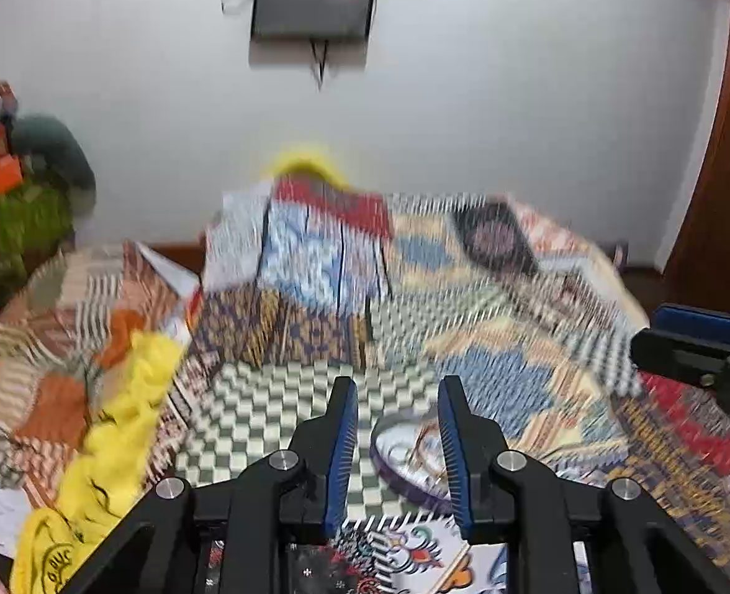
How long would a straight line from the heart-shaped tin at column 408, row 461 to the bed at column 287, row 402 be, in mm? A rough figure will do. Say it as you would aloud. one hundred thirty-one millimetres
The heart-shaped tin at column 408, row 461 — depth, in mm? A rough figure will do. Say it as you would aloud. three hundred two millimetres
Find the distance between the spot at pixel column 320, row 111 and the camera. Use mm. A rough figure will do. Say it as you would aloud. one thousand two hundred sixty-three millimetres
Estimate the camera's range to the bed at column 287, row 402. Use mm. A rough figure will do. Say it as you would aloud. three hundred fifty-nine millimetres
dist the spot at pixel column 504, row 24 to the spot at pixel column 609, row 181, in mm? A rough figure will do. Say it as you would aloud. nine hundred thirty-four millimetres
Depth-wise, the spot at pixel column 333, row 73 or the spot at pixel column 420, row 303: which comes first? the spot at pixel column 420, row 303
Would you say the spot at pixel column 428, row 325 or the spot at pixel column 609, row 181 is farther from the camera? the spot at pixel column 609, row 181
